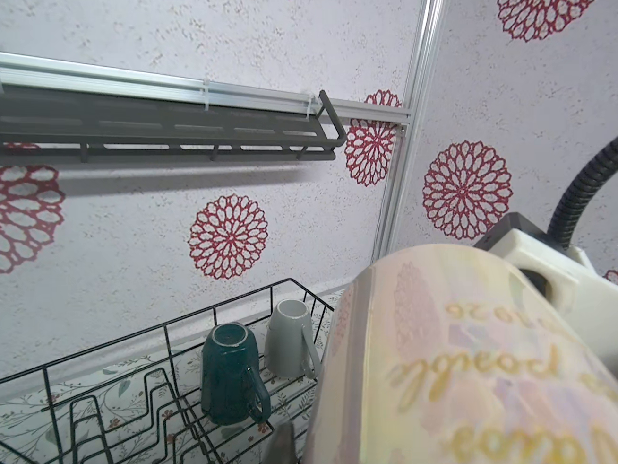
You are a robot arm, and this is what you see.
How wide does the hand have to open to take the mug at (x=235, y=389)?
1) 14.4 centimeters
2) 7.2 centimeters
2
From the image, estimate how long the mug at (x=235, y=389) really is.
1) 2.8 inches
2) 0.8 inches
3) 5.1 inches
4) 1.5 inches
3
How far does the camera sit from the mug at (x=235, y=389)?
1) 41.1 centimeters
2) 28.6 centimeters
1
